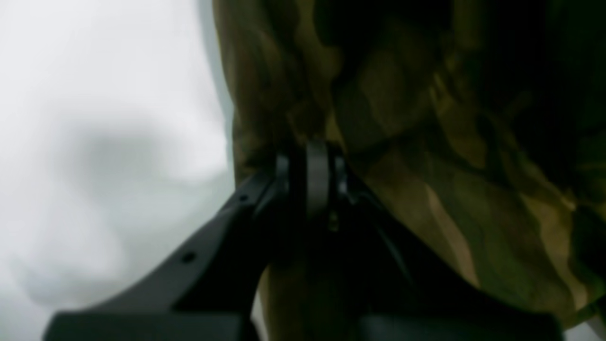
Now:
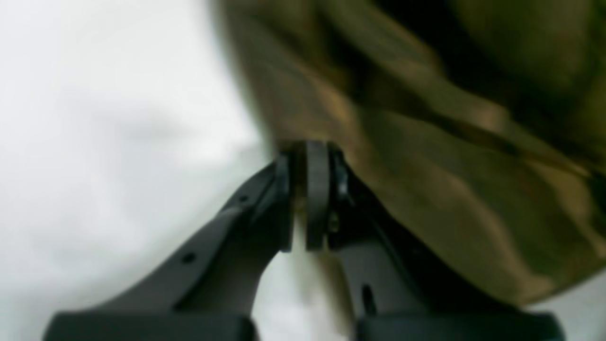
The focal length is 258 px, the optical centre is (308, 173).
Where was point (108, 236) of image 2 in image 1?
[14, 261]
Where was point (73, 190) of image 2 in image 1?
out of view
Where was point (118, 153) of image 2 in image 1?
[34, 152]
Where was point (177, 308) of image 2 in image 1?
on the gripper
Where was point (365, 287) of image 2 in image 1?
on the gripper
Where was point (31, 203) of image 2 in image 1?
out of view
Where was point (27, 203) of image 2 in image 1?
out of view
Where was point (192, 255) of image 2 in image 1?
on the gripper
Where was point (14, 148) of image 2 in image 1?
out of view
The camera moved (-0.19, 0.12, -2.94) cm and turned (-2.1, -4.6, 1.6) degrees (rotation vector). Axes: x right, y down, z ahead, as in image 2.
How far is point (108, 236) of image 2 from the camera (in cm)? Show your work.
Same point in image 1: (14, 261)
Lens distortion: too large to triangulate
Depth by eye ≈ 15.7 cm
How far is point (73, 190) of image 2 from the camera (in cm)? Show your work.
Same point in image 1: out of view, so can't triangulate
Depth by eye ≈ 15.9 cm
